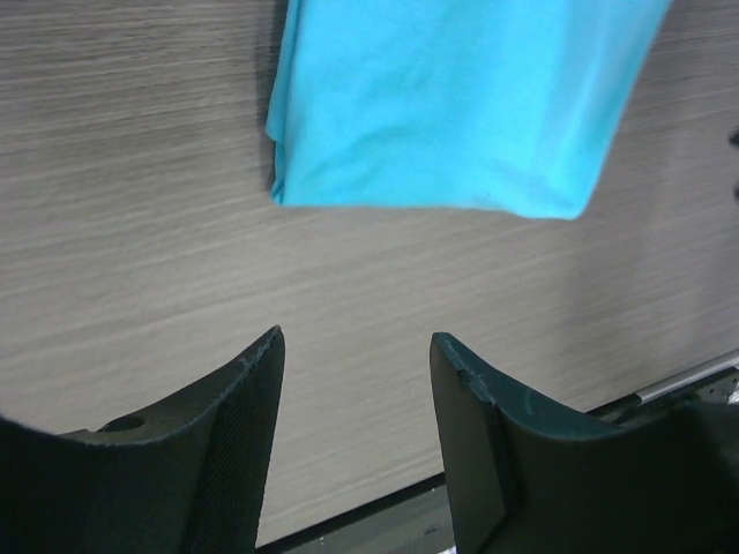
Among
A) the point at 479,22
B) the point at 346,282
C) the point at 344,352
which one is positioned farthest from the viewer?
the point at 344,352

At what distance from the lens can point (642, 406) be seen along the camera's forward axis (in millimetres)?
486

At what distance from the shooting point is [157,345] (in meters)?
0.245

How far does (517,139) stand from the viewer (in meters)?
0.250

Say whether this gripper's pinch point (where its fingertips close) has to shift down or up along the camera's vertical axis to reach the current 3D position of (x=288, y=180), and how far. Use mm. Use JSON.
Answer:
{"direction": "up", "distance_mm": 66}

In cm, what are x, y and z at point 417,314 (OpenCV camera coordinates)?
(3.2, 2.4, 30.8)

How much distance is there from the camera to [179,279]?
233mm

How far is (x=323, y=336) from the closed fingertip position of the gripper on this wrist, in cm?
14.0

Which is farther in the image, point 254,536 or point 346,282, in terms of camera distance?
point 346,282

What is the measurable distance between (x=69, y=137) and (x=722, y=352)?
2.104ft

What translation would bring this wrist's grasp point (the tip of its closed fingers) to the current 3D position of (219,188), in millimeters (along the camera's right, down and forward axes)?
(-70, -62, 71)

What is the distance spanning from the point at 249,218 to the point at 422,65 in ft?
0.368

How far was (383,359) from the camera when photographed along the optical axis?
31.5 centimetres

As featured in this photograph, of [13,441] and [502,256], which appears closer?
[13,441]

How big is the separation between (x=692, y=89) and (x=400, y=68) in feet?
0.769

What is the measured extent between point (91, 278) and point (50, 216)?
34mm

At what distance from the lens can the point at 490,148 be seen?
24.3 cm

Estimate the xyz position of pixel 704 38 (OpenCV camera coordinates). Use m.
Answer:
(0.218, -0.157, 0.292)

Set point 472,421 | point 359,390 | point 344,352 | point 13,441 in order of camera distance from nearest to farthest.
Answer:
point 13,441 < point 472,421 < point 344,352 < point 359,390

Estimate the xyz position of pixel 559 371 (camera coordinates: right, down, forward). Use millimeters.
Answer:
(169, 82, 405)

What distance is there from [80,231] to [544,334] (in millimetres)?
329

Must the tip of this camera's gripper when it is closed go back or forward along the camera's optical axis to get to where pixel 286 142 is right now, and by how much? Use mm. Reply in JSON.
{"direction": "forward", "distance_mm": 59}

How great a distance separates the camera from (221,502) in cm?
8.0

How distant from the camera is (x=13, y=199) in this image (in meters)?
0.189

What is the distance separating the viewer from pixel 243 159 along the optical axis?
21.8cm

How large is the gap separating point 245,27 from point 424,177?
110 millimetres
